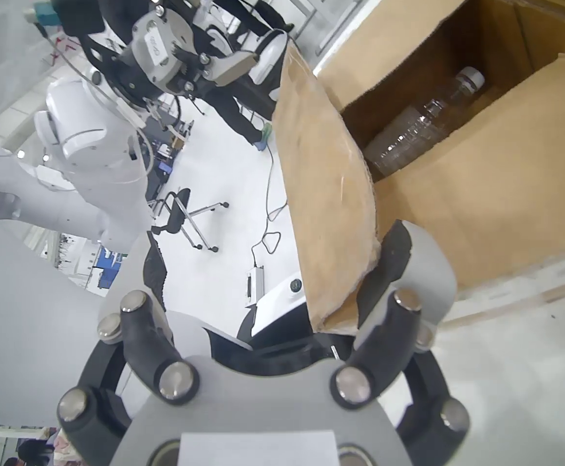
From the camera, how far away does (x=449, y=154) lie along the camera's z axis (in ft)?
0.527

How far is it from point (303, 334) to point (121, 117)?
0.807 meters

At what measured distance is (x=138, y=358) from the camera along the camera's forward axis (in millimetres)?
64

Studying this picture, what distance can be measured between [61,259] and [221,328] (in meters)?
5.378

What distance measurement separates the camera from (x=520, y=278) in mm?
110

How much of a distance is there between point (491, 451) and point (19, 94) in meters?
7.185

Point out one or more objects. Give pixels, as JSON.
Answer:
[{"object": "clear plastic bottle", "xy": [420, 125]}]

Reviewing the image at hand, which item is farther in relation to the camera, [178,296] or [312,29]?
[178,296]

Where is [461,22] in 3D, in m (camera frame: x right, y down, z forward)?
(0.179, -0.208, 0.209)

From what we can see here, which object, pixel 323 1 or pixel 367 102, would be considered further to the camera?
pixel 323 1

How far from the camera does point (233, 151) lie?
262.7 cm

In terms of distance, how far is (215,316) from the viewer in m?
1.878

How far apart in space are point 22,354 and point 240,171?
2217 millimetres

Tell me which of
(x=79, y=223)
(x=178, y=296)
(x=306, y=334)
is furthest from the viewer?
(x=178, y=296)

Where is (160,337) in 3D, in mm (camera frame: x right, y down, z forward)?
(-37, 32, 70)

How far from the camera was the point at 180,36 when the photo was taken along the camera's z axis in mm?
220

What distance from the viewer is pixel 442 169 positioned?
16.0 cm

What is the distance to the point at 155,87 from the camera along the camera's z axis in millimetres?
245
